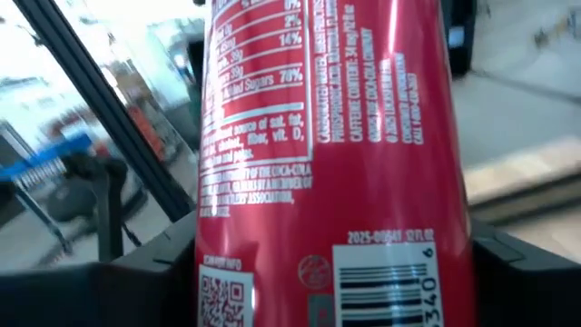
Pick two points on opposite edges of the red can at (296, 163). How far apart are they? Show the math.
Actual span ≈ 6.4 cm
Opposite edges: (200, 163), (459, 163)
Apparent span = 459 - 200 = 259 px
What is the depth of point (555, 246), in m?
0.445
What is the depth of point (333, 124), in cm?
6.3
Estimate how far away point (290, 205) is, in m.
0.060
